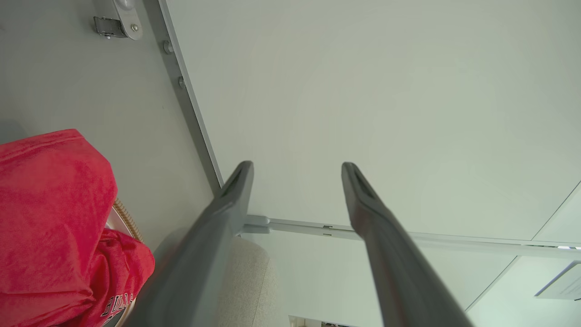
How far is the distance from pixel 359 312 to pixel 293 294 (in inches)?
16.01

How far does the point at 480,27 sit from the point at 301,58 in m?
0.37

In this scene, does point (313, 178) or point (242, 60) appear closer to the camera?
point (242, 60)

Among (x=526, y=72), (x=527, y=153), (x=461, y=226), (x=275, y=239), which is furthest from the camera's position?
(x=275, y=239)

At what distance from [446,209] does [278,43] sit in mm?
726

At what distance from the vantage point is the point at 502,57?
443 millimetres

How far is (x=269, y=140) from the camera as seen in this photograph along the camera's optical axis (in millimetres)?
691

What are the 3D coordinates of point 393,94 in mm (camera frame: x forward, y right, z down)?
(538, 249, -151)

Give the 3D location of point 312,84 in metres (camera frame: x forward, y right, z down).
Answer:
(0.565, 0.055, -0.184)

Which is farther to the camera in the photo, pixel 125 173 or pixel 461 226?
pixel 461 226

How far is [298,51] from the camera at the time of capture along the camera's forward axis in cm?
52.5

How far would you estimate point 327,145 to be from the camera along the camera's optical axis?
66.5 cm

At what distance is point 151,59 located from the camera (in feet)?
1.90

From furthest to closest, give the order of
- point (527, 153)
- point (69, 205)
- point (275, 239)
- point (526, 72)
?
point (275, 239), point (527, 153), point (526, 72), point (69, 205)

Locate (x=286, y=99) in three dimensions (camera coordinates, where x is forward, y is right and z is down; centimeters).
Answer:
(60.2, -1.4, -15.4)

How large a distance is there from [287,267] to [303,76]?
0.96m

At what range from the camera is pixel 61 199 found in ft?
0.88

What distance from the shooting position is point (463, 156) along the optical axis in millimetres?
593

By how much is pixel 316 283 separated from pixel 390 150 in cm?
89.4

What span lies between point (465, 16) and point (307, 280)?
4.038 ft

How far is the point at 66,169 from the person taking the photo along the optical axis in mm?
268

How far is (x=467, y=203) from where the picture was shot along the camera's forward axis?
27.00 inches

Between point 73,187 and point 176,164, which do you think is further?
point 176,164
